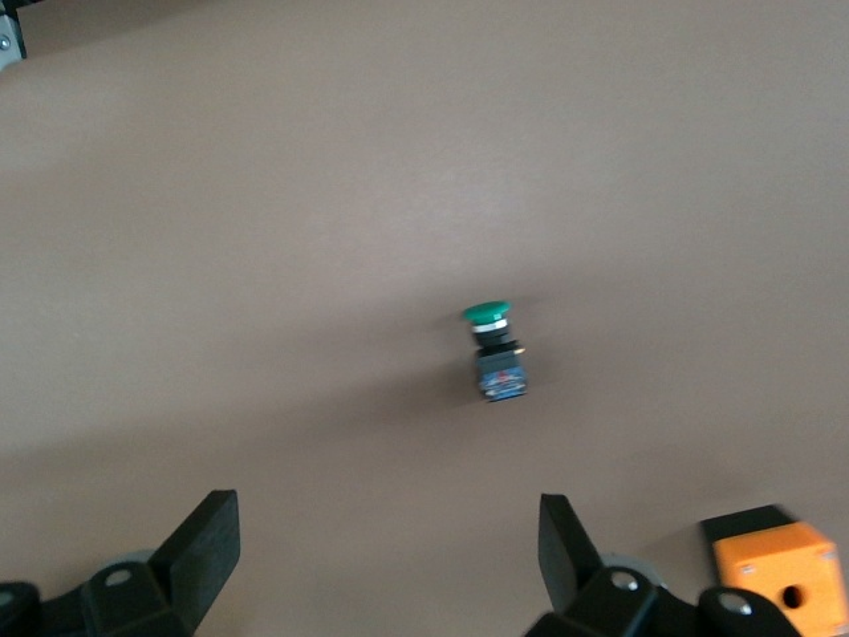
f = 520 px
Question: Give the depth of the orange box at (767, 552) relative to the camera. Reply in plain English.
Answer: The orange box at (767, 552) has a depth from the camera of 401 mm.

